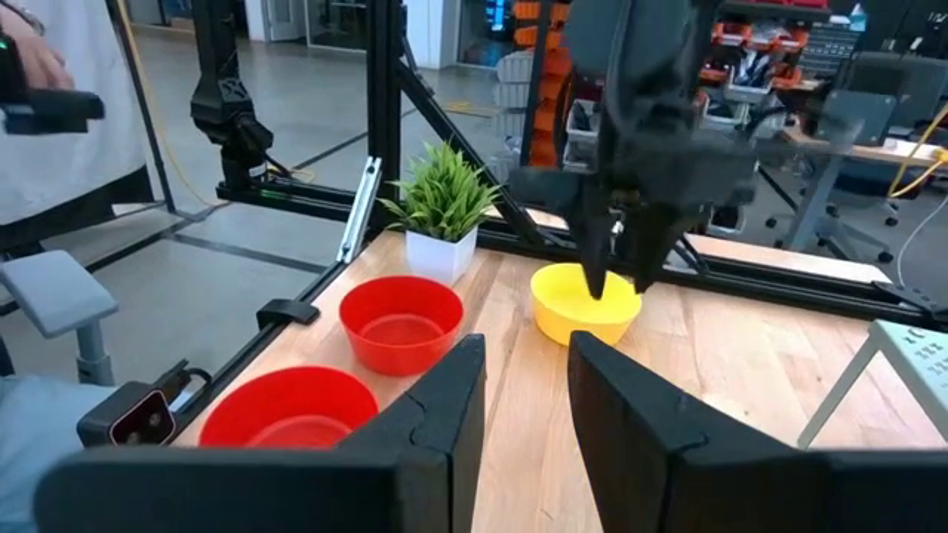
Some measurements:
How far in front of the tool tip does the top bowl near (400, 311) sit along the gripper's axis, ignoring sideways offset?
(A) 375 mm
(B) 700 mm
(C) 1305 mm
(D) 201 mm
A
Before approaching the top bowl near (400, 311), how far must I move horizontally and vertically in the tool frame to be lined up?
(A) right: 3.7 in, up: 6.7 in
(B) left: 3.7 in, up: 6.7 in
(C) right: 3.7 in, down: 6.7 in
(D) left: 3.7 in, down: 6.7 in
D
